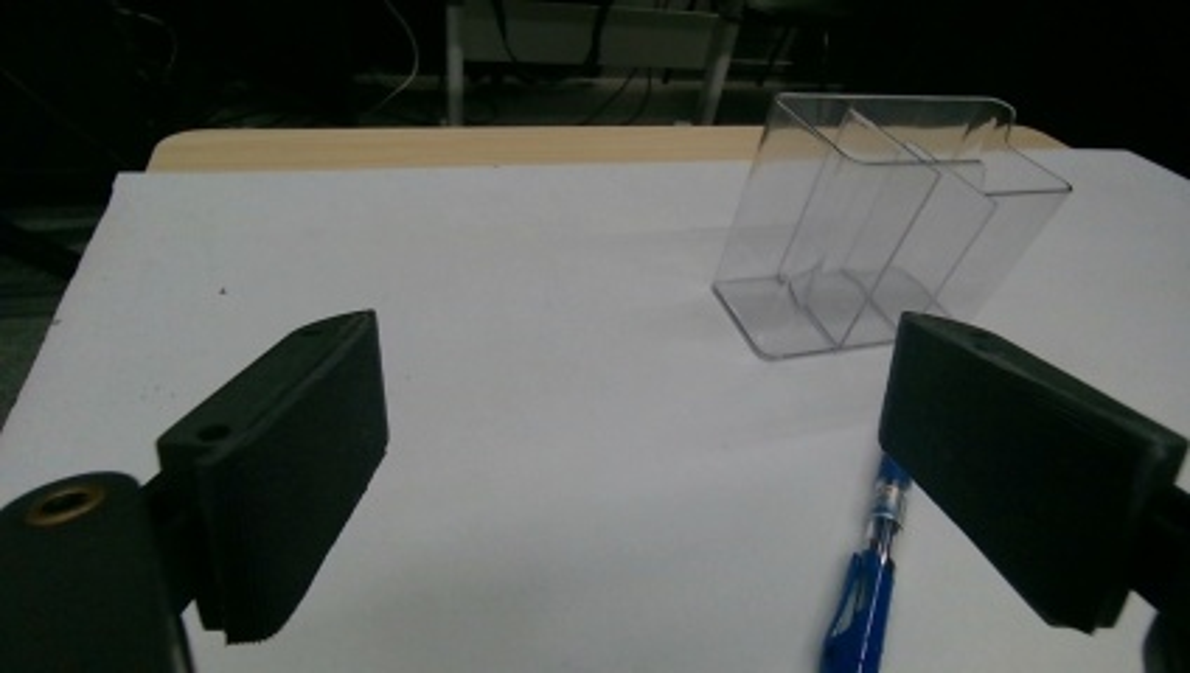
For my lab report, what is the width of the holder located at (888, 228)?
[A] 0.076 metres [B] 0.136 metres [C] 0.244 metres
B
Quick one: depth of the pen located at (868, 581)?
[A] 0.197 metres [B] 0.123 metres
A
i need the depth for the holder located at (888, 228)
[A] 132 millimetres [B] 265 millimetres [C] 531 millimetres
B
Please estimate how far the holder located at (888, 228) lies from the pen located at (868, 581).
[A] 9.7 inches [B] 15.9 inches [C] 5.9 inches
C
